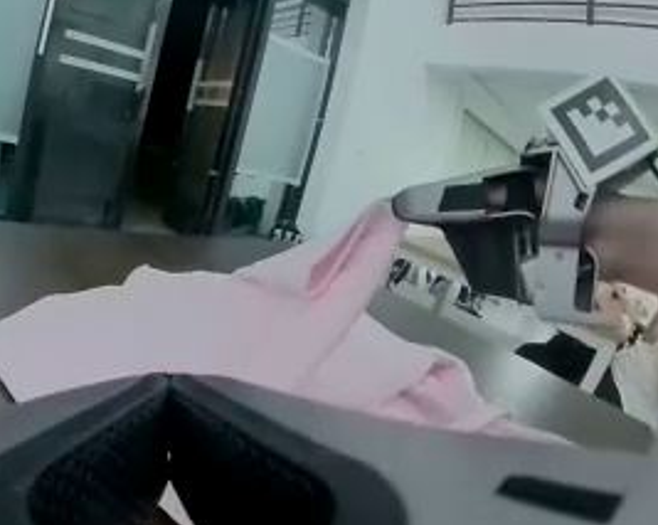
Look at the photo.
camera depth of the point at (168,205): 3.22 meters
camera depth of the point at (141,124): 2.23 meters
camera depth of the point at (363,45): 3.21 meters
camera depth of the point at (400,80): 3.76 meters
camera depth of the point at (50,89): 1.69 meters
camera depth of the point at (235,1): 2.60 meters
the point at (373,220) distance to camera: 0.33 meters
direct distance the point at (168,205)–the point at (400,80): 2.67 meters
